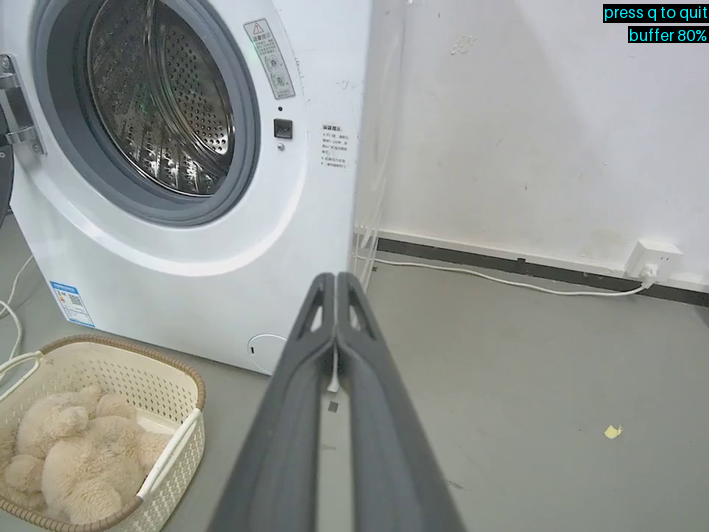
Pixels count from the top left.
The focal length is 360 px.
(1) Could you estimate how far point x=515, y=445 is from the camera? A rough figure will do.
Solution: 64 cm
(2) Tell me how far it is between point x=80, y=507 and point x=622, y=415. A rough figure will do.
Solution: 88 cm
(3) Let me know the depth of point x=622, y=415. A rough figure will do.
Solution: 70 cm
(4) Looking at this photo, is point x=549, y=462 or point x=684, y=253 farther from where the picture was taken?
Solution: Point x=684, y=253
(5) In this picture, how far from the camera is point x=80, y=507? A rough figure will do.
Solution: 41 cm
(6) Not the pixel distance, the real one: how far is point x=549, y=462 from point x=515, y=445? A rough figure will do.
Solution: 6 cm
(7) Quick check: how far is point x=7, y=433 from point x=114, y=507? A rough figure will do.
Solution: 21 cm
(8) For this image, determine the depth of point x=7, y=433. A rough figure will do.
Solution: 46 cm
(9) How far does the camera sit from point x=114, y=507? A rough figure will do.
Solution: 42 cm
